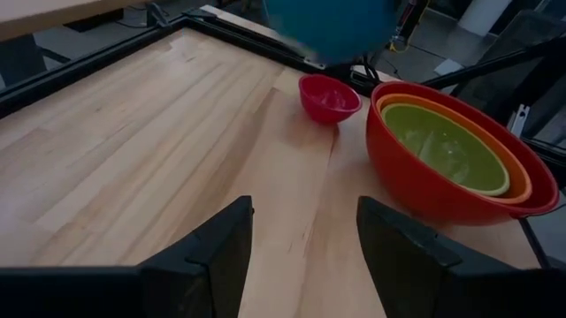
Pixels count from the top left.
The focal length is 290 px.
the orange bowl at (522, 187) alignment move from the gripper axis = 290 mm right, then 99 mm down
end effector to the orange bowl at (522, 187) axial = 231 mm
